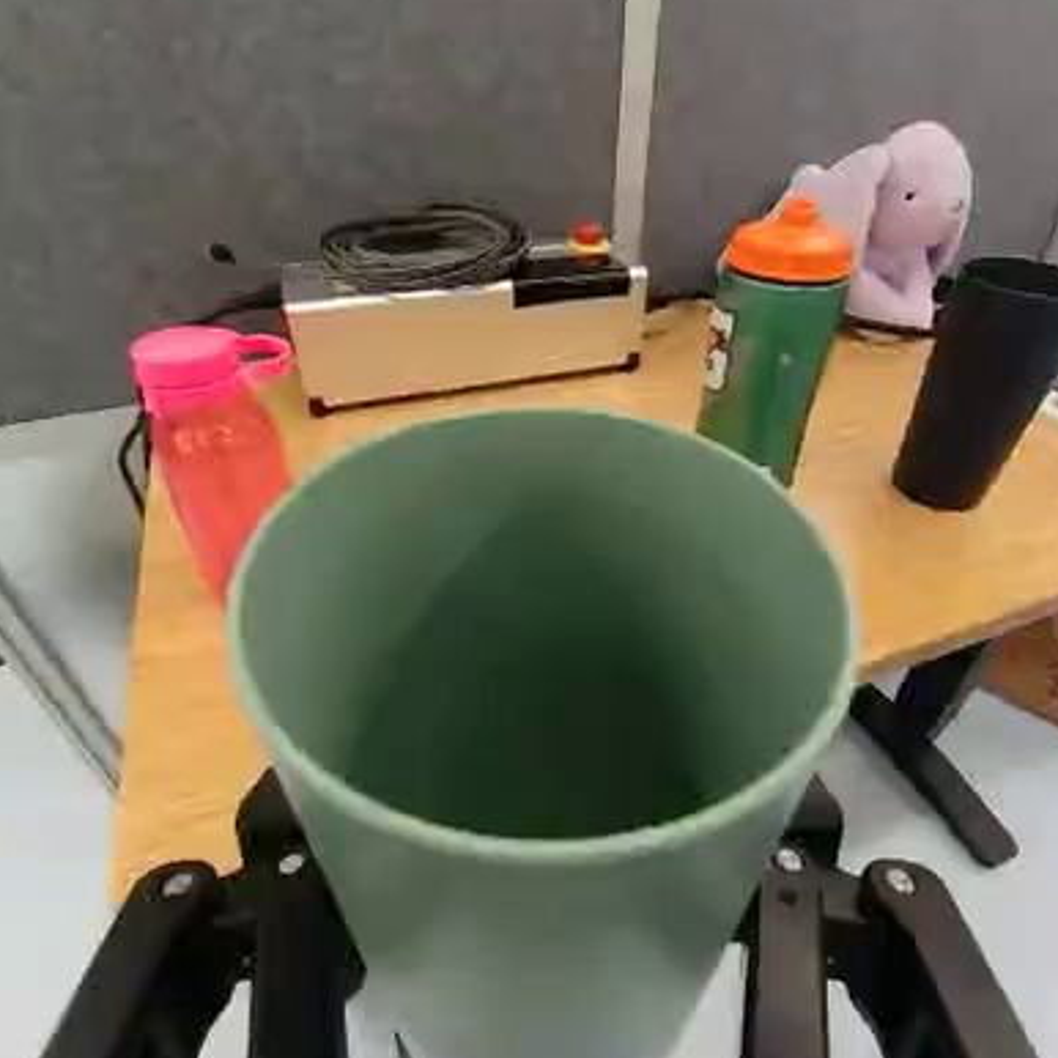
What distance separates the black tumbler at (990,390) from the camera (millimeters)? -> From the viewpoint of this photo, the black tumbler at (990,390) is 458 mm away.
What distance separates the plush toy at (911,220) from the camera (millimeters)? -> From the viewpoint of this photo, the plush toy at (911,220) is 710 mm away.
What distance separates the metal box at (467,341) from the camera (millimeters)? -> From the viewpoint of this photo, the metal box at (467,341) is 647 mm away.
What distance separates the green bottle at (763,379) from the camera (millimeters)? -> From the viewpoint of this photo, the green bottle at (763,379) is 402 mm away.
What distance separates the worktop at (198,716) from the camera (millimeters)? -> From the viewpoint of this photo, the worktop at (198,716) is 368 mm away.
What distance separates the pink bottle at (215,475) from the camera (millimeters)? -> From the viewpoint of this photo, the pink bottle at (215,475) is 356 mm away.
